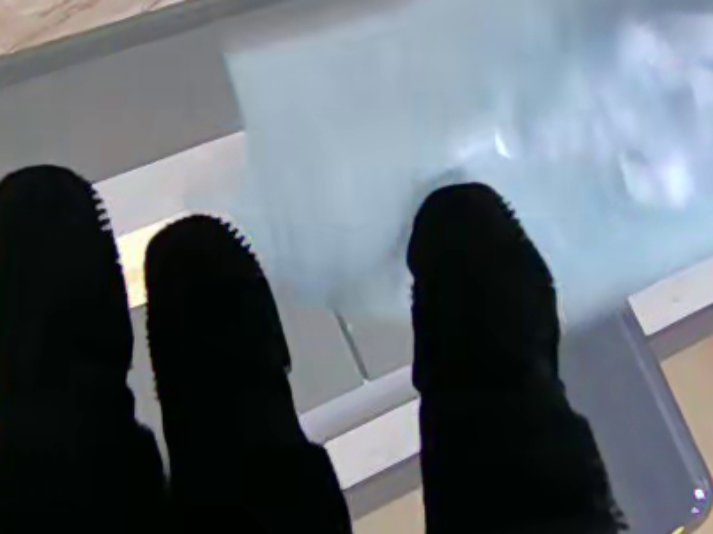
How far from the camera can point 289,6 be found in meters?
0.576

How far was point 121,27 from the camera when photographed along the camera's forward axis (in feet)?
1.669

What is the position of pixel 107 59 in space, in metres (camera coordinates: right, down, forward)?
(-0.140, -0.116, 0.529)

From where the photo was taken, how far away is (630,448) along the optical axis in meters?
0.608

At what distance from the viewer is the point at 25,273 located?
0.368ft

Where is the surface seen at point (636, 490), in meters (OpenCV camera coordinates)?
(0.169, 0.136, 0.606)

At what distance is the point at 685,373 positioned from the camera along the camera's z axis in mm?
635

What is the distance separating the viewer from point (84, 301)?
11.2 centimetres

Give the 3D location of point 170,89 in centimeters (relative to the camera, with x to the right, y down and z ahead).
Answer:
(-10.6, -10.1, 53.9)

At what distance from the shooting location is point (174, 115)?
0.536 meters

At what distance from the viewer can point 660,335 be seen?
24.92 inches

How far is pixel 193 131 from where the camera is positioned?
53.8cm
